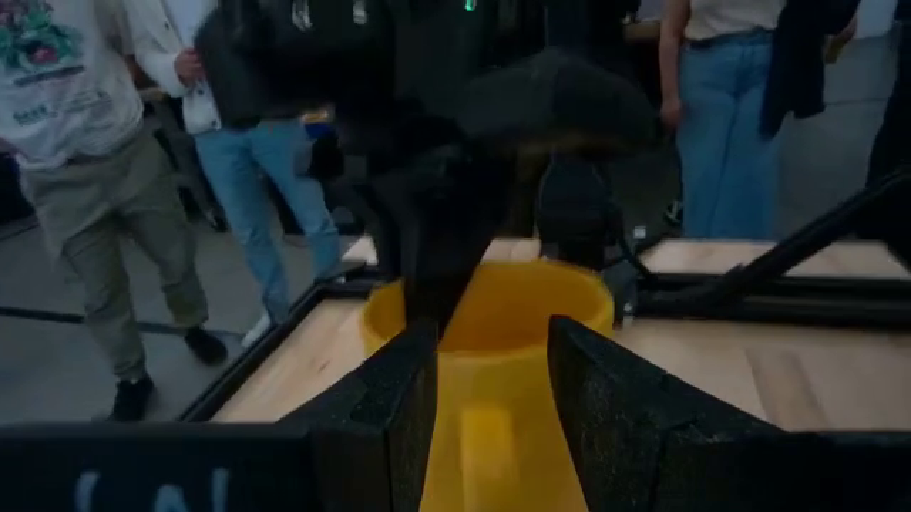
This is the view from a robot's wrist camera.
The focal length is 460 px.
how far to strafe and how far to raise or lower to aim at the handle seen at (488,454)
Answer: 0.1 inches to the left / 1.3 inches down.
